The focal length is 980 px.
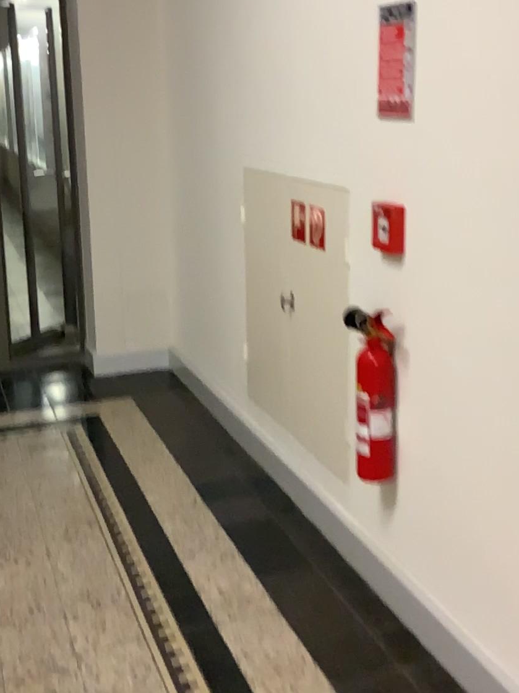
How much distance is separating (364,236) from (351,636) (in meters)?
1.17

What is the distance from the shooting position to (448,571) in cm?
269

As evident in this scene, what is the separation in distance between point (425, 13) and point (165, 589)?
191cm

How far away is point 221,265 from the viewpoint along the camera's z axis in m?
4.53

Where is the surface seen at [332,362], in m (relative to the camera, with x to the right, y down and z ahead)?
(0.24, 0.05, 3.29)

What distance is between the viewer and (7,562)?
3.38 metres

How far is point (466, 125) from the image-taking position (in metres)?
2.37

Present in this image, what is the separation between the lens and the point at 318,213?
3.30 meters

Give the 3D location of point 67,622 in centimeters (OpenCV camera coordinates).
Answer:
(-58, 83, 299)

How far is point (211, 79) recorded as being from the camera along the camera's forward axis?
4447 millimetres

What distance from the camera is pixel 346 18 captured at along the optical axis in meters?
2.93

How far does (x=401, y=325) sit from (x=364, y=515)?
2.23 ft

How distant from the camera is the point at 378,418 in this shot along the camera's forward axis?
287cm

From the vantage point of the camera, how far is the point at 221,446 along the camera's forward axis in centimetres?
442

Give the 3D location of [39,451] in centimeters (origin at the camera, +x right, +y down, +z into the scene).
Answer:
(-99, 47, 444)
